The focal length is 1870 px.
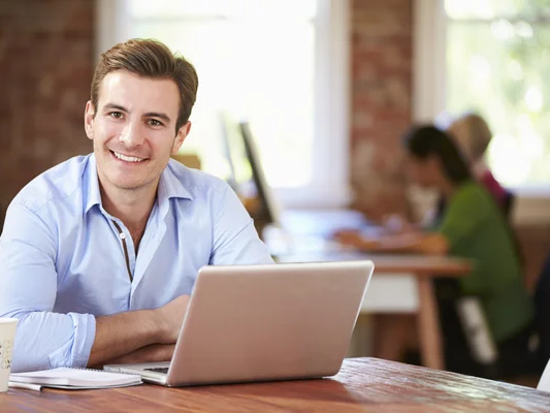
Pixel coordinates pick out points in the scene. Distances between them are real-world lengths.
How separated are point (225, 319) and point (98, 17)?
8.18 meters

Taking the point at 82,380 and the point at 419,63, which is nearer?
the point at 82,380

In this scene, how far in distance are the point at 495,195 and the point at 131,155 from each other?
5.64 meters

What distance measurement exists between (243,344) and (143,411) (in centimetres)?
39

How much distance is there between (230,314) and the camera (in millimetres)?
2758

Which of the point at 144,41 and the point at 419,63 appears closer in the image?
the point at 144,41

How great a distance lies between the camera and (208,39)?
11.0m

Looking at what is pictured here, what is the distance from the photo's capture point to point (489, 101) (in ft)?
37.2

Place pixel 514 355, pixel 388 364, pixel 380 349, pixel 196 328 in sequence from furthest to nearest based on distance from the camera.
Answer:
pixel 380 349 > pixel 514 355 > pixel 388 364 > pixel 196 328

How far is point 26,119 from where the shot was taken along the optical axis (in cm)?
1084

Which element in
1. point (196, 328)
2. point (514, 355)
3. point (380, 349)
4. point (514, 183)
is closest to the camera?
point (196, 328)

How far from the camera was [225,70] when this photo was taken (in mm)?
11040

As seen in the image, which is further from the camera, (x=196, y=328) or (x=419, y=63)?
(x=419, y=63)

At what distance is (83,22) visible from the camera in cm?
1083

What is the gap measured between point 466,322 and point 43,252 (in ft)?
13.6

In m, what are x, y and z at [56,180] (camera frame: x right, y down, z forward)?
(-0.41, -0.05, 3.52)

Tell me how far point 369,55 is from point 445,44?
18.1 inches

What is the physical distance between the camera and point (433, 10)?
1097 centimetres

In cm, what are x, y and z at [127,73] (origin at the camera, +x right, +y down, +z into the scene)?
(-27, -24, 342)

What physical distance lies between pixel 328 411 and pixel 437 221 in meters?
6.23

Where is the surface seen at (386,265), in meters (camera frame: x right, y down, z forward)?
(0.41, 0.22, 6.93)

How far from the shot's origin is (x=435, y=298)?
7.47 m

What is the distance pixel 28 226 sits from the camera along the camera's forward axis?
3.31m
